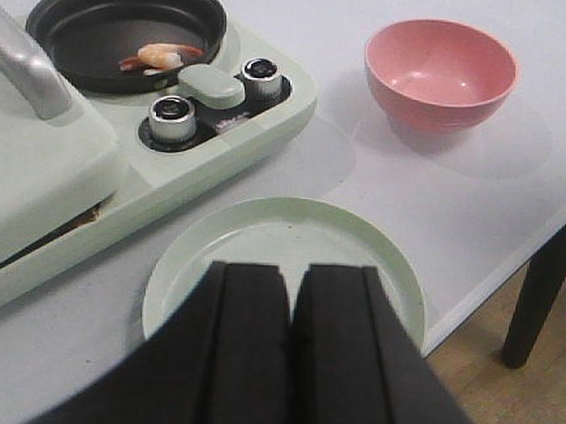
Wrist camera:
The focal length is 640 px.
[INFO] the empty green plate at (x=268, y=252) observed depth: 0.474 meters.
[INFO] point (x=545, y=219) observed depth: 0.515 meters.
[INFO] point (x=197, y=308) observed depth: 0.098 meters.
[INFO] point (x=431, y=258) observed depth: 0.484 meters.
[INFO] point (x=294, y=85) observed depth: 0.522 meters.
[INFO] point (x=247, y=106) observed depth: 0.498 meters.
